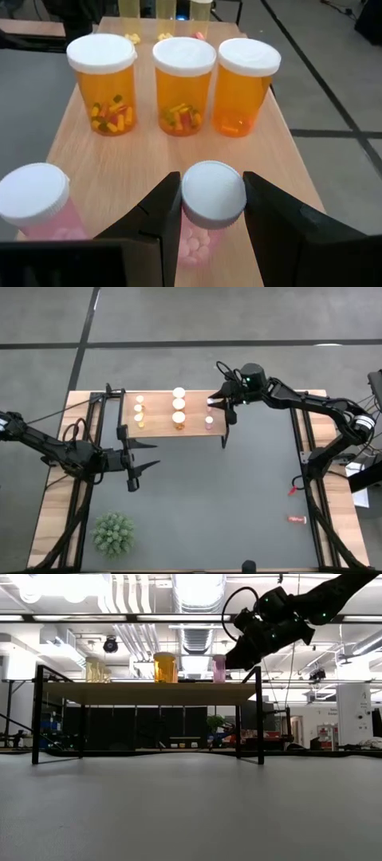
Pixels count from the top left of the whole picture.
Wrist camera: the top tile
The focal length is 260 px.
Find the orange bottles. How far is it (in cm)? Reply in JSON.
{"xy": [183, 83], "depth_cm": 18.4}
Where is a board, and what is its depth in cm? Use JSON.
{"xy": [140, 171], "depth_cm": 19.3}
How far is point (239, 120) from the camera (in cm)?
21.2
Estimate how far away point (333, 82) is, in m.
2.096
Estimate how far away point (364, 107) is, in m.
1.875
